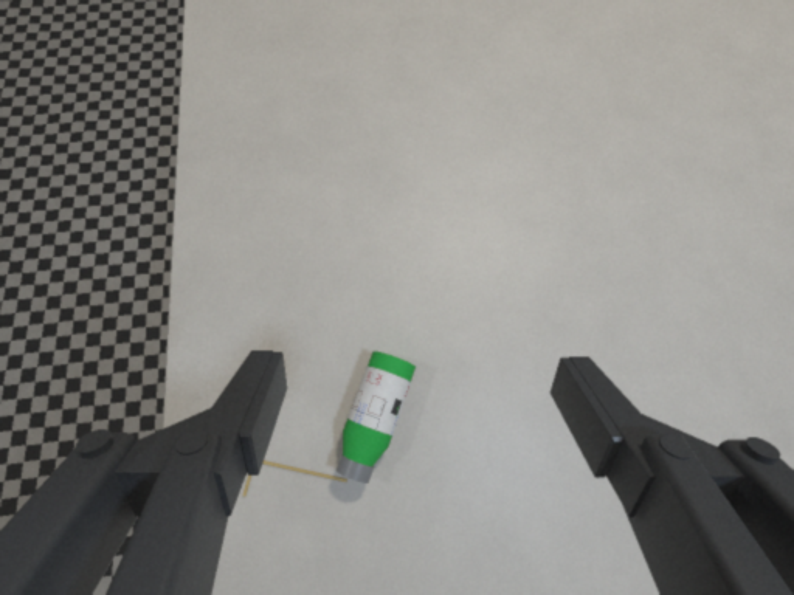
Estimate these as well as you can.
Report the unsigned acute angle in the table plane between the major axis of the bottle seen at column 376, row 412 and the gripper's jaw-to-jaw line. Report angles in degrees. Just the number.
71
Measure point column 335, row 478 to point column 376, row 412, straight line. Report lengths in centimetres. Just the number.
7.6
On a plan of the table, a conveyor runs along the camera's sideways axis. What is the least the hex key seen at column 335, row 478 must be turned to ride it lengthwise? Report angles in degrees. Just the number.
12
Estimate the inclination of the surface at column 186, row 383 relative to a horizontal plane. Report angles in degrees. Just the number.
0
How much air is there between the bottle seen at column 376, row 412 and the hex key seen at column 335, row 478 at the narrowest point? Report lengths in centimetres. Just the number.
0.8
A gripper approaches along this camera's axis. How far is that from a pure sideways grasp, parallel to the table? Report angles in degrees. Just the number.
73
